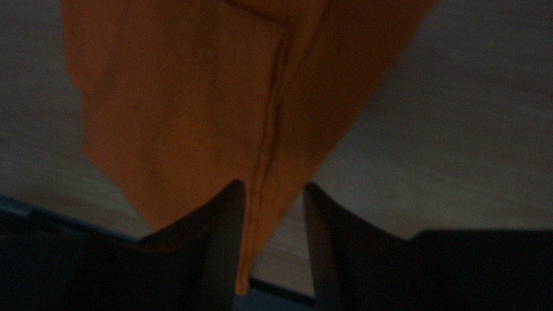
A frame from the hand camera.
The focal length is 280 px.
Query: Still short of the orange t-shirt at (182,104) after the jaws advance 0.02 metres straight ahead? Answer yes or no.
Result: Yes
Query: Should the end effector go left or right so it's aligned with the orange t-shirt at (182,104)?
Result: Left
